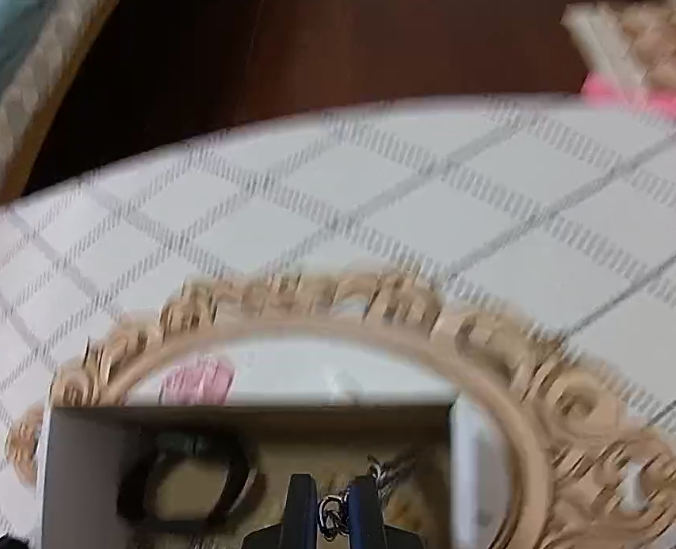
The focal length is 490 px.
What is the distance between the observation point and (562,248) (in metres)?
0.231

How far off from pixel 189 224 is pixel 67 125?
3.880ft

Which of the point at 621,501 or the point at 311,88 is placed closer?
the point at 621,501

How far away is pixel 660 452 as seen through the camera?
0.580 feet

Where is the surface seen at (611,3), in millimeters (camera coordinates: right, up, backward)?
(646, 693, -919)

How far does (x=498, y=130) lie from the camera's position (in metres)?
0.271

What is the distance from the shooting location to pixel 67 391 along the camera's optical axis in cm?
27.6

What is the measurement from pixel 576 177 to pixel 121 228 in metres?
0.291

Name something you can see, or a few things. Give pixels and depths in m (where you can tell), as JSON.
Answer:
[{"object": "box", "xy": [82, 462], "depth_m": 0.196}, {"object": "black bracelet", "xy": [185, 486]}, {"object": "thin metal chain", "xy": [333, 525]}]

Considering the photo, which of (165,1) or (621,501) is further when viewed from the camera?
(165,1)

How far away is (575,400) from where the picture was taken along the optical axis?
0.653 feet

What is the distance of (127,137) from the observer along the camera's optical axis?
1.076m

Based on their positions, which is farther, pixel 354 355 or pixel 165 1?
pixel 165 1

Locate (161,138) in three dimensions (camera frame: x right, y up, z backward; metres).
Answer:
(-0.394, 0.323, -1.037)

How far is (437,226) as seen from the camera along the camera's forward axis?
0.832 ft

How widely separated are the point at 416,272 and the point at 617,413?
0.396 feet

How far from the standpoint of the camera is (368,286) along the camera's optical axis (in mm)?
249

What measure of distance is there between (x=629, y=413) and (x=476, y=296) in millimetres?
93
